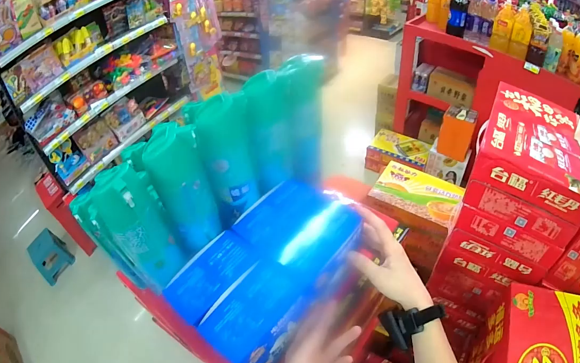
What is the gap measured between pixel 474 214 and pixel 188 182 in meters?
0.442

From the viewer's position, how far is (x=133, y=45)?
1.747m

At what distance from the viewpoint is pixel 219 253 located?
430 millimetres

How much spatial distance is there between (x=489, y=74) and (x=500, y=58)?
0.119 meters

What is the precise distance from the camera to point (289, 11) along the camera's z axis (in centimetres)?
248.7

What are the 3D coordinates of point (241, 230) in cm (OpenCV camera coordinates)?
(-7.0, 6.8, 45.6)

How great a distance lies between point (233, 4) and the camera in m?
2.863

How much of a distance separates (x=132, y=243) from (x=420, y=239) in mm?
870

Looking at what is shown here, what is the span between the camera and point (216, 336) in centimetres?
34.7

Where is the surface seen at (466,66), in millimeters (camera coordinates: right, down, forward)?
(1169, -818, 1895)

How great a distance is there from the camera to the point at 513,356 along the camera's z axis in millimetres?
360

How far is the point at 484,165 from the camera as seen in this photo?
420 millimetres

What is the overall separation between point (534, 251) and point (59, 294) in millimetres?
2623

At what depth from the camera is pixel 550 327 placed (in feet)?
1.245

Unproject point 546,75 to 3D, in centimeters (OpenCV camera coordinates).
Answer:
(141.9, -66.4, 136.3)

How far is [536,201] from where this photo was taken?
0.387 m
